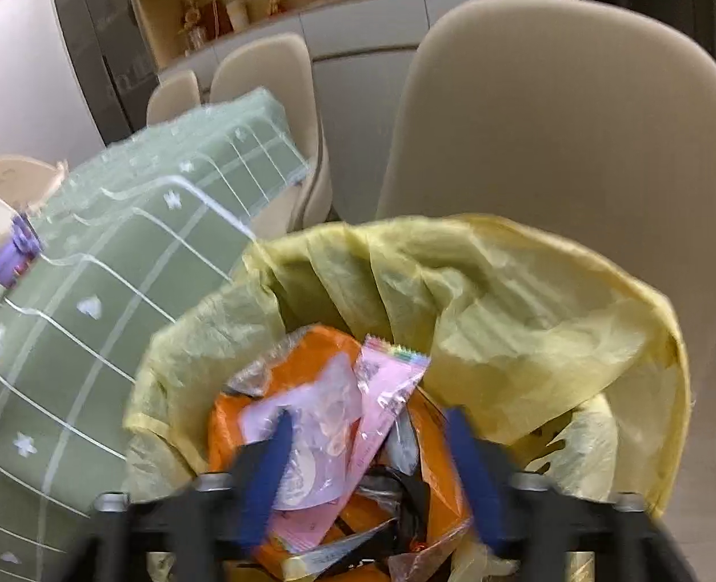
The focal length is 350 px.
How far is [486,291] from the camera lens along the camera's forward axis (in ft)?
0.559

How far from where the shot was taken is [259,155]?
0.355 meters

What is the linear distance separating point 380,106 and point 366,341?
3.492ft

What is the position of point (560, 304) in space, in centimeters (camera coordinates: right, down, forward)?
(9.2, 0.4, 14.2)

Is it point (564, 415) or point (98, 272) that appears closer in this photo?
point (564, 415)

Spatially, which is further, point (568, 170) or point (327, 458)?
point (568, 170)

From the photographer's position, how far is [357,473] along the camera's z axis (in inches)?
5.93

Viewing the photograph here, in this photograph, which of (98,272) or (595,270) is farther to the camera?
(98,272)

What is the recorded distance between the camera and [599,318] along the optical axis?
126 millimetres

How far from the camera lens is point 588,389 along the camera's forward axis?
0.367 ft

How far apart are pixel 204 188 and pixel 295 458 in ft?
0.702

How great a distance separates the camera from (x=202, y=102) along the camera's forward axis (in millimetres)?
1068

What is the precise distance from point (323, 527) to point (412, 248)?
15.1 centimetres

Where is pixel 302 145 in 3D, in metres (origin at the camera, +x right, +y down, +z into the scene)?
(-0.142, -0.373, 0.844)

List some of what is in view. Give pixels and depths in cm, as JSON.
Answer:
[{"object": "pink plastic wrapper", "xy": [380, 394], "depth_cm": 16.9}]

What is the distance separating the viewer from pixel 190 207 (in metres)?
0.237

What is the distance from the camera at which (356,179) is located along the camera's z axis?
1.281m

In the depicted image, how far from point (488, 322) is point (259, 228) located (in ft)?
0.749
